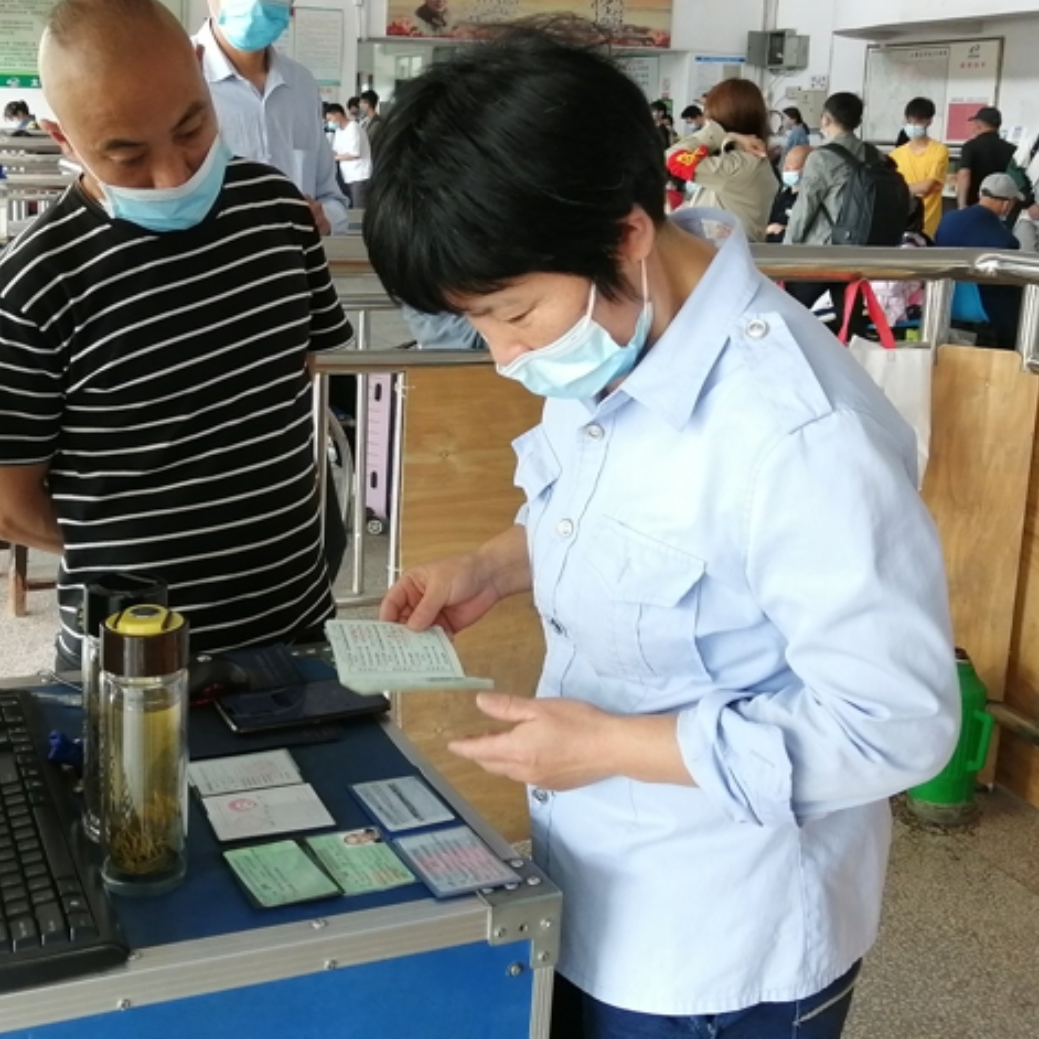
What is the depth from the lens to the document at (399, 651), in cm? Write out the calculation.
Edges: (342, 685), (488, 679)
True size across the line of sight ≈ 11.8 cm
Apparent size = √((488 − 342)² + (685 − 679)²) = 146 px
Focal length ≈ 1290 px
Depth = focal length × true size / apparent size = 1290 × 11.8 / 146 = 104.3 cm
